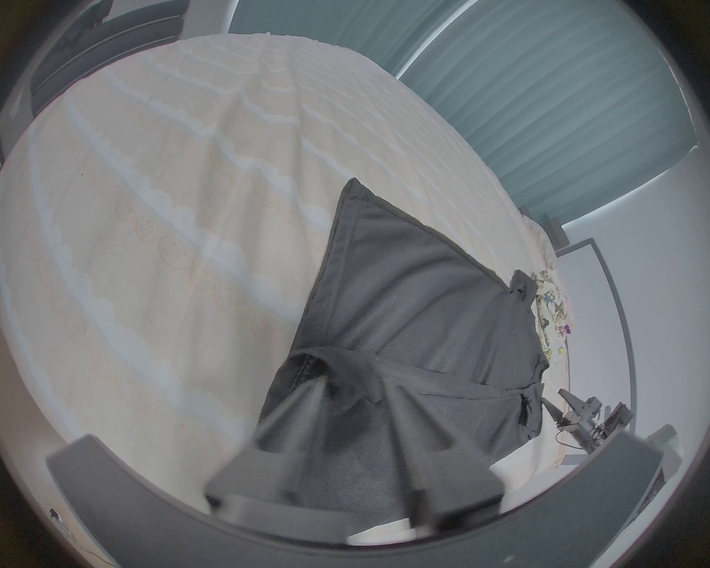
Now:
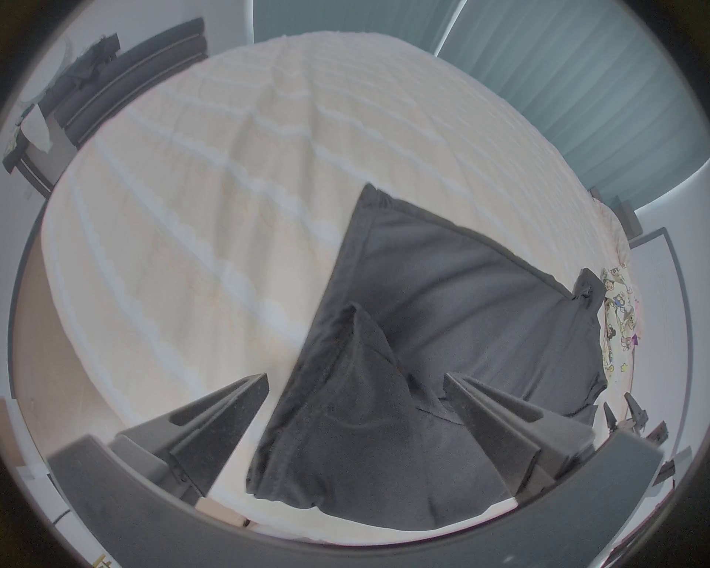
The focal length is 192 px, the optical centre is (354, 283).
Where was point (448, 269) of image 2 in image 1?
[418, 259]
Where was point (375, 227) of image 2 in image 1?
[360, 217]
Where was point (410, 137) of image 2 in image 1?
[380, 148]
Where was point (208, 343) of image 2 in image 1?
[184, 326]
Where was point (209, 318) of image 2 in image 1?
[186, 295]
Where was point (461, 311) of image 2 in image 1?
[431, 294]
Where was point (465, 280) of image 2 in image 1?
[431, 269]
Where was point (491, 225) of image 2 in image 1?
[445, 228]
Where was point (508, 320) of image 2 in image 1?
[465, 304]
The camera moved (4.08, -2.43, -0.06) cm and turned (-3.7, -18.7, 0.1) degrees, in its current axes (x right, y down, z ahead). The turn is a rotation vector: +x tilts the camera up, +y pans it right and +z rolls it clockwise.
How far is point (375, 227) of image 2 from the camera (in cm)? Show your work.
Match in image 1: (360, 217)
Lens distortion: small
With the camera's turn undone = (360, 217) rotated by (3.7, 18.7, -0.1) degrees = (427, 198)
Disparity in x = 427 - 375 = 52 px
Pixels from centre = 427 - 354 = 73 px
Depth = (focal length * move right - pixels from centre * move ahead) / disparity = (192 * 4.08 - 73 * (-0.06)) / 52 = (783.36 - (-4.38)) / 52 = 787.74 / 52 = 15.1 cm
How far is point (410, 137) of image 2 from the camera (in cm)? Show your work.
Match in image 1: (380, 148)
Lens distortion: too large to triangulate
Depth by eye: about 21.2 cm
